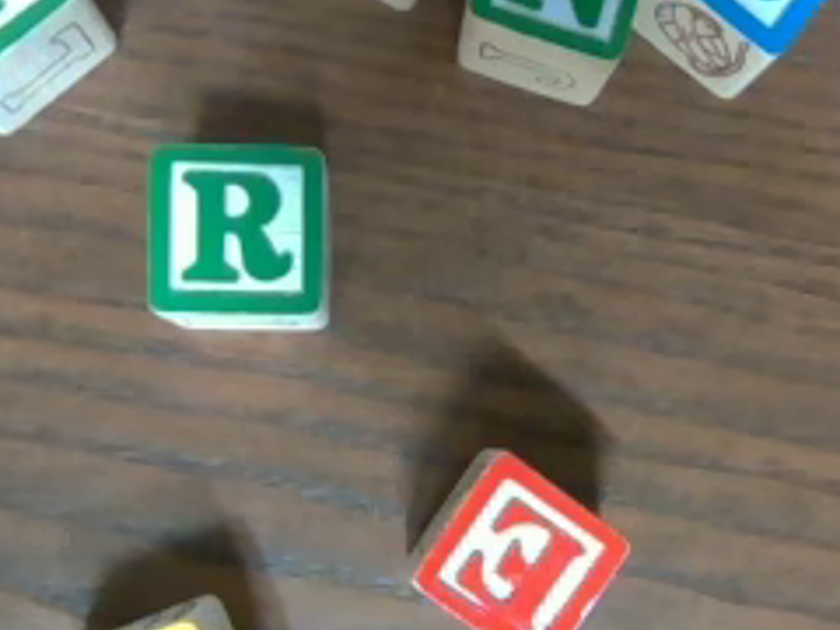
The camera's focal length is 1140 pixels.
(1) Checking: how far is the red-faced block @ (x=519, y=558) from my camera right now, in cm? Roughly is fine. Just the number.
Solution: 20
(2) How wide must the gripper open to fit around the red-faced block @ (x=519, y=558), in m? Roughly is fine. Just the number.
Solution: 0.03
